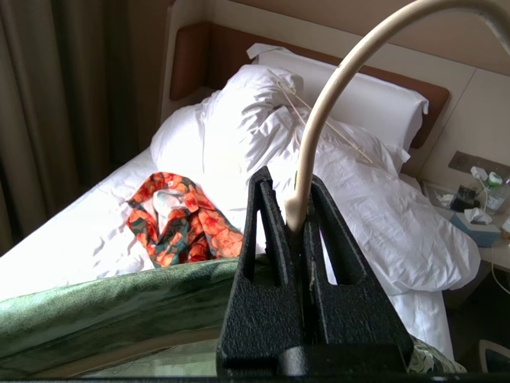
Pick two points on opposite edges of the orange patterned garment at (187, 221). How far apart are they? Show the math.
True size ≈ 22.8 cm
Edges: (149, 256), (210, 201)
Size in pixels = √((210 - 149)² + (256 - 201)²) = 82 px
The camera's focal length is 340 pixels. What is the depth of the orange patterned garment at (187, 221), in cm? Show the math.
Depth = focal length × true size / size in pixels = 340 × 22.8 / 82 = 94.5 cm
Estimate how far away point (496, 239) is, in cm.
141.5
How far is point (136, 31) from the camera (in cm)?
179.5
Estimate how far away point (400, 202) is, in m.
0.987
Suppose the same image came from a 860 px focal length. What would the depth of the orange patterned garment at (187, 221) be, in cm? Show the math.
Depth = focal length × true size / size in pixels = 860 × 22.8 / 82 = 239.1 cm
